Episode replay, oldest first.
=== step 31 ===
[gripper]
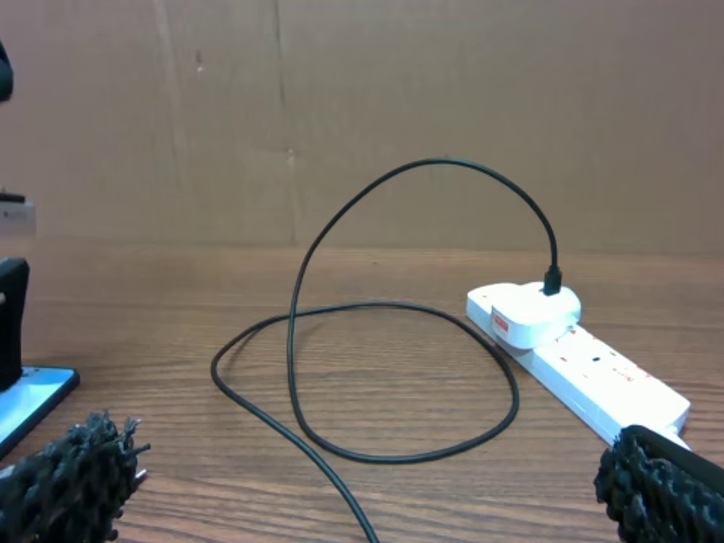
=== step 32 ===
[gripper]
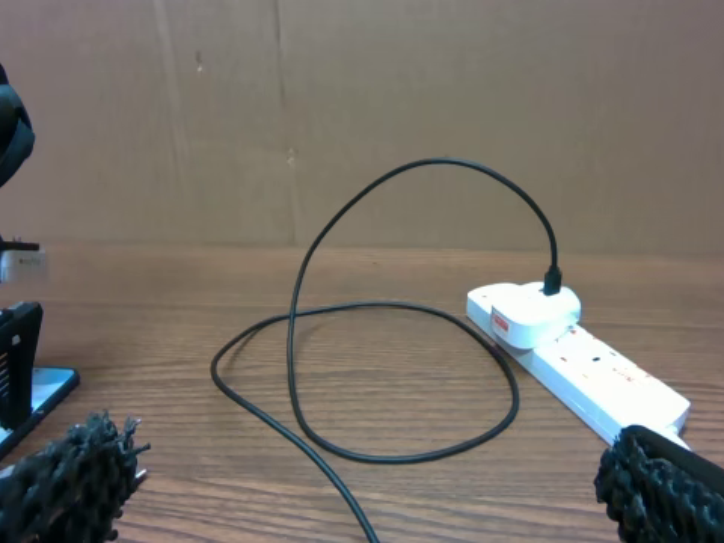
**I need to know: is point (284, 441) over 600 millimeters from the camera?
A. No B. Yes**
A.

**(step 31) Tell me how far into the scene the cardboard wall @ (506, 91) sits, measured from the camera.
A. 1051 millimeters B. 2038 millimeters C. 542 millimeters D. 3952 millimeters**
C.

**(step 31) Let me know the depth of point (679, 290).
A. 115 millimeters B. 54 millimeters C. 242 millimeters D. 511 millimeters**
D.

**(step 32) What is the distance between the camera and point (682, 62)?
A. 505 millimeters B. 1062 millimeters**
A.

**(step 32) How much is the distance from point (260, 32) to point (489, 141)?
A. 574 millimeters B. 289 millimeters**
B.

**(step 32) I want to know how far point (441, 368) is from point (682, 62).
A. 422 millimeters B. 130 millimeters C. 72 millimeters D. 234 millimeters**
A.

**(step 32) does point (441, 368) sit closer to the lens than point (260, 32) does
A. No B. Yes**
B.

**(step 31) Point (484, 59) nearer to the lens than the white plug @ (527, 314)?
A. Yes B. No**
B.

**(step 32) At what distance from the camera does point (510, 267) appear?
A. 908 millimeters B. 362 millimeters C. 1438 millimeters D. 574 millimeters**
D.

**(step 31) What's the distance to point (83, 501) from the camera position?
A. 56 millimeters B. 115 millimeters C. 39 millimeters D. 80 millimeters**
D.

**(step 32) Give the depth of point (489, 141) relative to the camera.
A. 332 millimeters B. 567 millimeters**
B.

